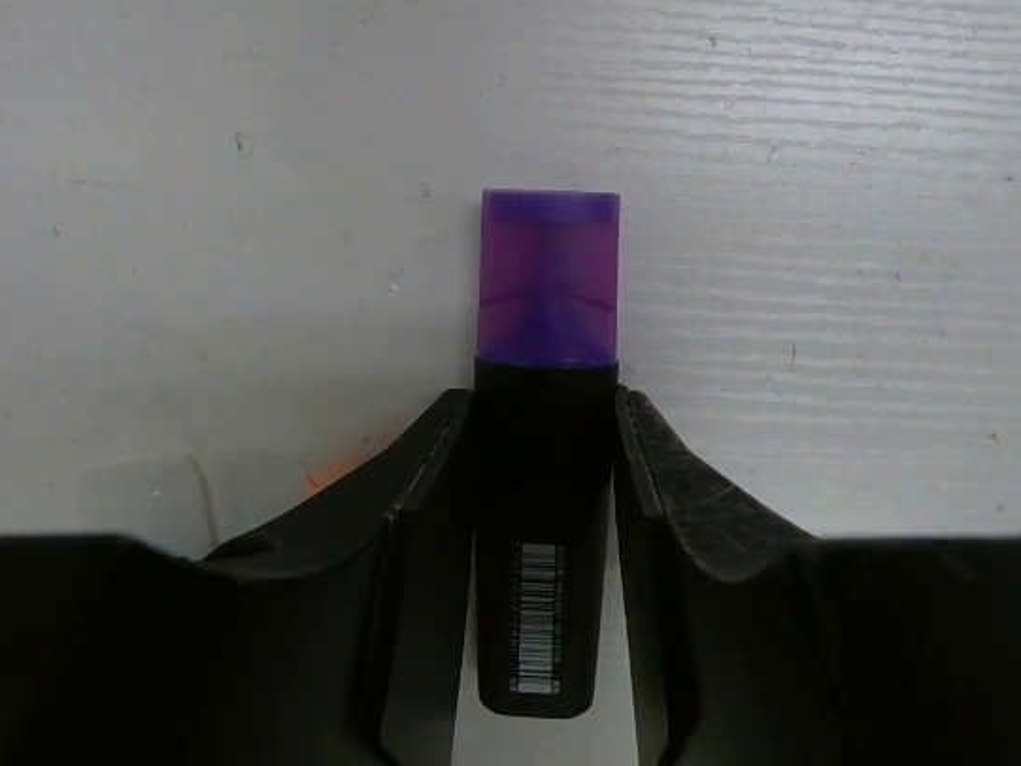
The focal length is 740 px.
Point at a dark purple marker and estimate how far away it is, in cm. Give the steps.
Position in the image: (552, 242)
Edge pixels: (534, 715), (552, 193)
Span in pixels = sqrt((552 - 534)**2 + (715 - 193)**2) = 522 px
Physical span ~ 10.5 cm
Depth = focal length * physical span / span in pixels = 740 * 10.5 / 522 = 14.9 cm
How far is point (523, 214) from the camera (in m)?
0.137
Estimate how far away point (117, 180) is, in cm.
15.4
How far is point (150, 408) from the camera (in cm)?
15.9
